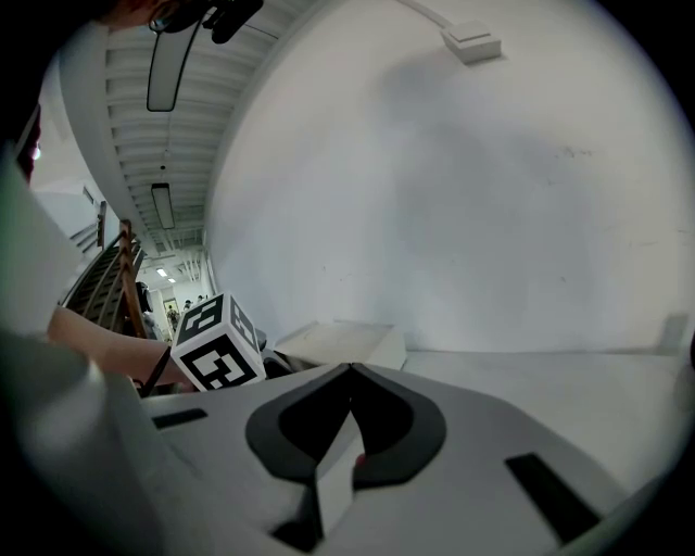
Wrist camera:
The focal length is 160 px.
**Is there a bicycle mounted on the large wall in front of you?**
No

**Let me know whether the spot at pixel (283, 262) is farther from the camera than 300 mm. Answer yes or no.**
yes

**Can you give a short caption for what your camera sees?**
A fisheye view of a gripper facing a plain pale wall, with a marker cube and a long ceiling off to the left.

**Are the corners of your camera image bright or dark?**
Dark

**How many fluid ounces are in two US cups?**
16 fluid ounces

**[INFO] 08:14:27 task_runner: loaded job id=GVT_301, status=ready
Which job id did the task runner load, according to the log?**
The task runner loaded job id GVT_301.

**dist the box @ (341, 343) to the spot at pixel (254, 191)?**
810 mm

**Is the separation between the spot at pixel (216, 321) and the camera under 200 mm? Answer yes or no.**
yes

